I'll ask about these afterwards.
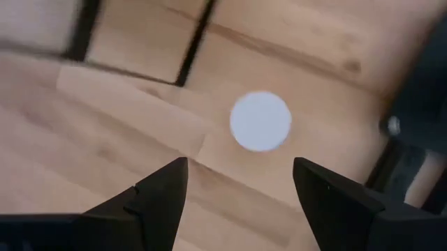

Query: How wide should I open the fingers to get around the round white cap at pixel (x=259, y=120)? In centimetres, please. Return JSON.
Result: {"answer_cm": 4.5}
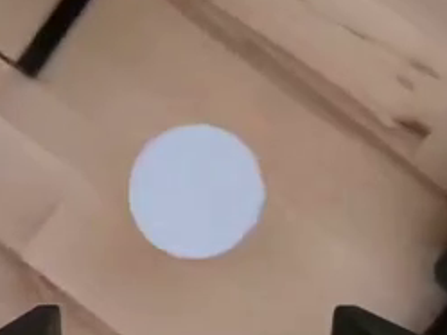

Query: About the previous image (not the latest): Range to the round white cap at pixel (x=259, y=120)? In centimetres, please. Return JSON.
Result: {"answer_cm": 16.6}
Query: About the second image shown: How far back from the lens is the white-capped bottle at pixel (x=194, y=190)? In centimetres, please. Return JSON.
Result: {"answer_cm": 19.3}
